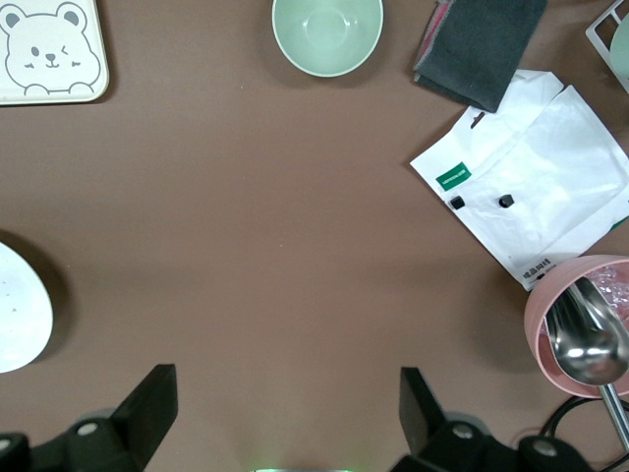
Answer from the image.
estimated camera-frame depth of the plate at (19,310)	56 centimetres
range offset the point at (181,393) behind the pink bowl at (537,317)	13 centimetres
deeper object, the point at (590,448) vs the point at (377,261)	the point at (590,448)
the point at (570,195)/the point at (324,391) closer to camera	the point at (570,195)
